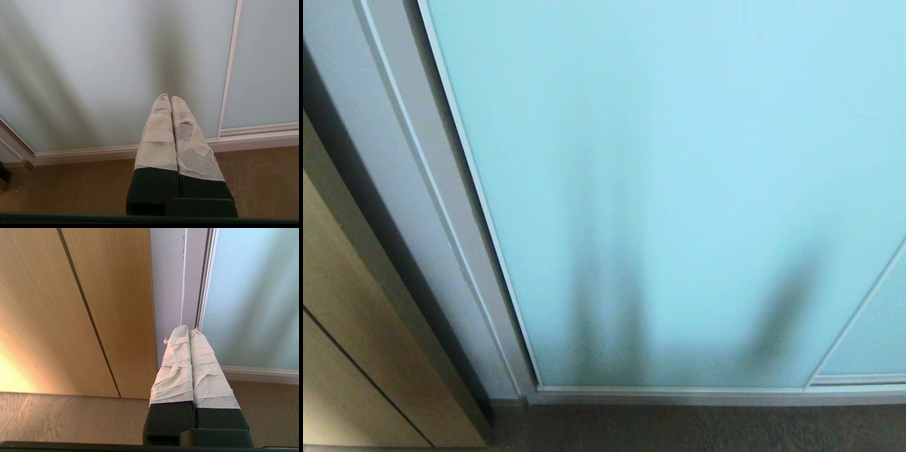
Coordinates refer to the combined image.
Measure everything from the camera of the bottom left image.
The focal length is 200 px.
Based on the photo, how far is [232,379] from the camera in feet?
2.90

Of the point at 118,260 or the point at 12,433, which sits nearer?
the point at 118,260

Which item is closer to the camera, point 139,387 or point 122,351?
point 122,351

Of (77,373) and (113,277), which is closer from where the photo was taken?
(113,277)

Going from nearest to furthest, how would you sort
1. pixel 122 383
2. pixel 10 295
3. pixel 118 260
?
pixel 118 260, pixel 10 295, pixel 122 383

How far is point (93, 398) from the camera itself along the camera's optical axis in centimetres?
88.4

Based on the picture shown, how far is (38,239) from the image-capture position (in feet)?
1.28

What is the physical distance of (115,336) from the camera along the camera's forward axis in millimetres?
568

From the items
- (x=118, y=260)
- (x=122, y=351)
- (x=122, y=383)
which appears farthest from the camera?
(x=122, y=383)

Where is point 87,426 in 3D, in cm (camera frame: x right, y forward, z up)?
(-23.8, 80.9, -33.8)

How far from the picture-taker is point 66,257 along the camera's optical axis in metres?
0.41

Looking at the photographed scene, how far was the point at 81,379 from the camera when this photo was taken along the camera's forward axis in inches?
30.16

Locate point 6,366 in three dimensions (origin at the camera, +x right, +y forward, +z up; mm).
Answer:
(-497, 756, -94)

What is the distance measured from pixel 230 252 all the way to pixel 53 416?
864 millimetres

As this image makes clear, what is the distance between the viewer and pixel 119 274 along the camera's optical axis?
42.4cm

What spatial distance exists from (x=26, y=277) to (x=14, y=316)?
0.483 ft

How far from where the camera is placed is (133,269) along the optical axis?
1.353ft

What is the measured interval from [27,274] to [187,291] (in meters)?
0.39

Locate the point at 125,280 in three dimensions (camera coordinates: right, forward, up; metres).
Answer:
(-0.049, 0.432, 0.125)

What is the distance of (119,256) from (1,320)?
39.0 cm

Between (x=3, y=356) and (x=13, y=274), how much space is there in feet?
1.22

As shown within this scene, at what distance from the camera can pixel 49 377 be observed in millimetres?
782

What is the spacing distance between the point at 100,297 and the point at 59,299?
0.319ft
